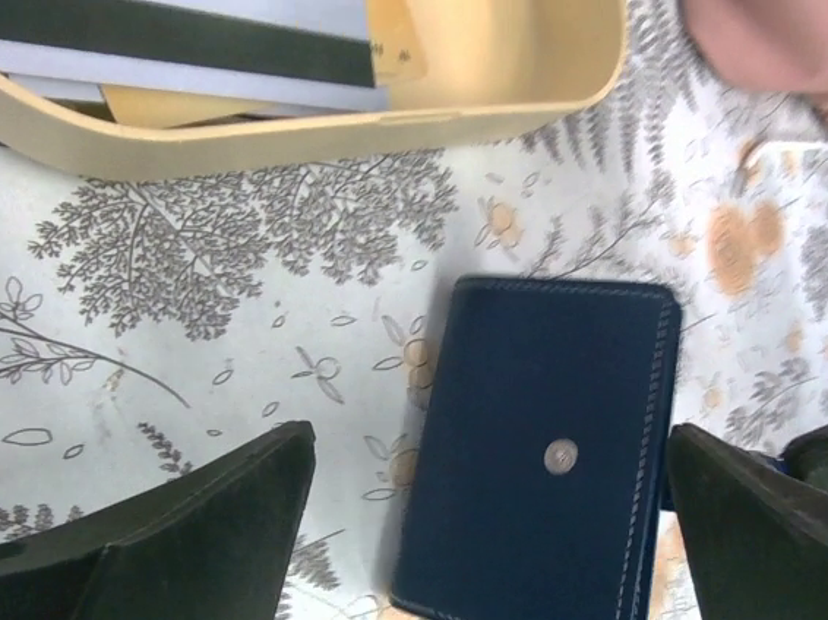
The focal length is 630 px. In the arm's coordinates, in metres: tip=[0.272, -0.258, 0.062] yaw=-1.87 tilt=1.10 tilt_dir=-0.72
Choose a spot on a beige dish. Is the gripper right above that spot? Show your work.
Beige dish: pixel (525, 51)
Where the gripper would land: (374, 426)
Error right in the image ≈ 0.053 m
Error up in the image ≈ 0.137 m
Image right, in the arm's axes = (cos(yaw), sin(yaw)) = (cos(-1.87), sin(-1.87)) = (-0.295, -0.956)
Image up, in the arm's axes = (-sin(yaw), cos(yaw)) = (0.956, -0.295)
Move = error right * image right + error up * image up = 0.053 * (-0.295, -0.956) + 0.137 * (0.956, -0.295) = (0.115, -0.091) m
Goal = tip + move = (0.272, -0.258) + (0.115, -0.091) = (0.387, -0.349) m
Distance to move = sqrt(0.115^2 + (-0.091)^2) = 0.147 m
Lined up (within 0.02 m)? 0.147 >= 0.02, so no
